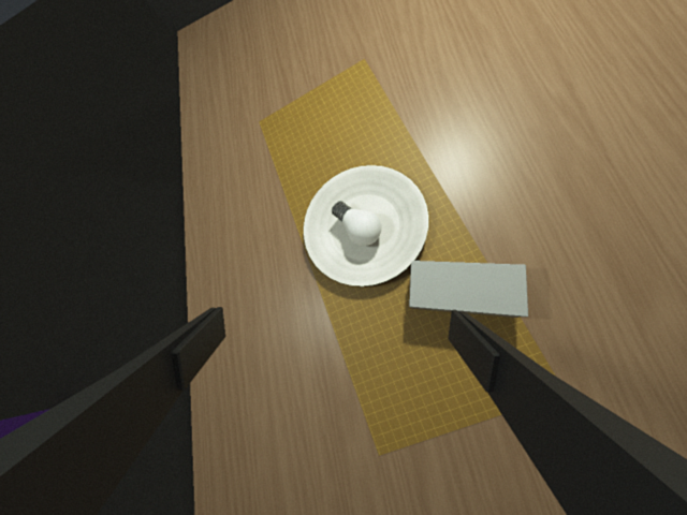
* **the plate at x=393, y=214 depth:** 0.401 meters
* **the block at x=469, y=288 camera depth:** 0.308 meters
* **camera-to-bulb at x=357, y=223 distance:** 0.359 meters
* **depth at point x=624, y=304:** 0.304 meters
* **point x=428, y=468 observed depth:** 0.320 meters
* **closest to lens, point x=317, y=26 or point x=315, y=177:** point x=315, y=177
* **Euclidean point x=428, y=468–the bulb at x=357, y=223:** 0.314 meters
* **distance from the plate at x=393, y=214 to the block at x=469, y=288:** 0.155 meters
